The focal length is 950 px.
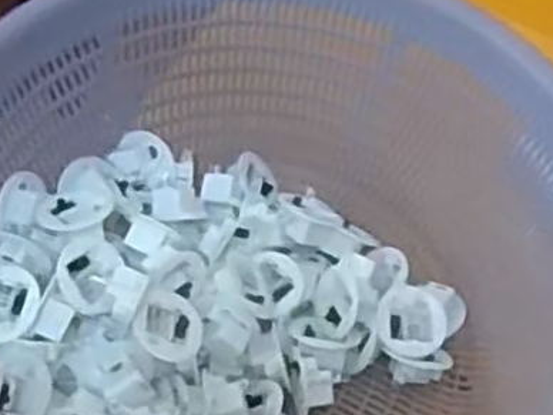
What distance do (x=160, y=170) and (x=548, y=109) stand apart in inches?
6.86

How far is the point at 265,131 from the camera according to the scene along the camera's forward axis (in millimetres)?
483

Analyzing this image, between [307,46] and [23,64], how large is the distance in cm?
13.2

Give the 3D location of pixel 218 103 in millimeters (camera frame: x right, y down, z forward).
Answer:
(-29, -50, 473)

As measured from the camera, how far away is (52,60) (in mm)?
413

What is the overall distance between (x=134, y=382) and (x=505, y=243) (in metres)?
0.18

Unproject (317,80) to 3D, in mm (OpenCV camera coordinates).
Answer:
(19, -60, 466)

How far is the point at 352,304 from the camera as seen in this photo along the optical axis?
0.41 m

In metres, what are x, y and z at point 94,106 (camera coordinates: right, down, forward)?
(-0.084, -0.046, 0.443)

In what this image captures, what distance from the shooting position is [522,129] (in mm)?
413

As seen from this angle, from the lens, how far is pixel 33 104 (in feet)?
1.36

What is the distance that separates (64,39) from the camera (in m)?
0.41

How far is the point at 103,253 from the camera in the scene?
0.41 metres

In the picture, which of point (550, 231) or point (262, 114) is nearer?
point (550, 231)

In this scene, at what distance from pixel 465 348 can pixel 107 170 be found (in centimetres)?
18.6

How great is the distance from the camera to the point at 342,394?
438 millimetres

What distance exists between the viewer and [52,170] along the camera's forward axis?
0.44 metres

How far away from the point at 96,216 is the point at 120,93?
0.07 meters

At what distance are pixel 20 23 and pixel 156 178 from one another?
94 mm

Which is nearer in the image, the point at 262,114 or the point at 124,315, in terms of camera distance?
the point at 124,315
